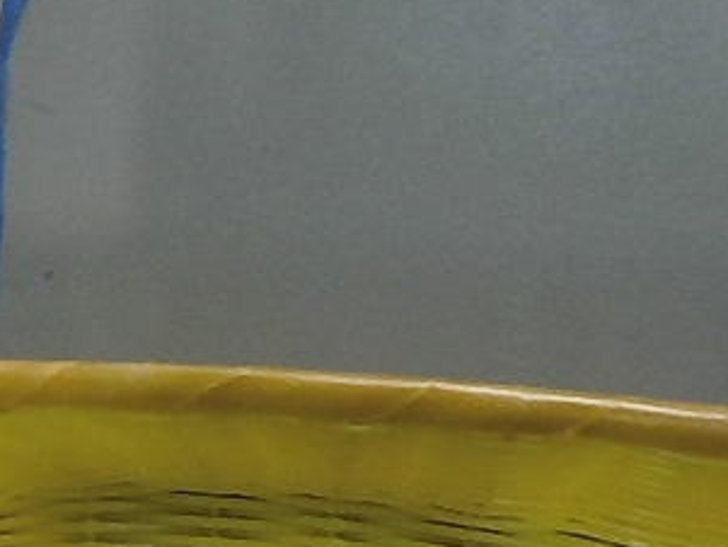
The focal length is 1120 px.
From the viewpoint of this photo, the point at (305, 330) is 329 millimetres away.
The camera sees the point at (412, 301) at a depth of 327 millimetres.
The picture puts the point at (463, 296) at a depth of 326 millimetres.
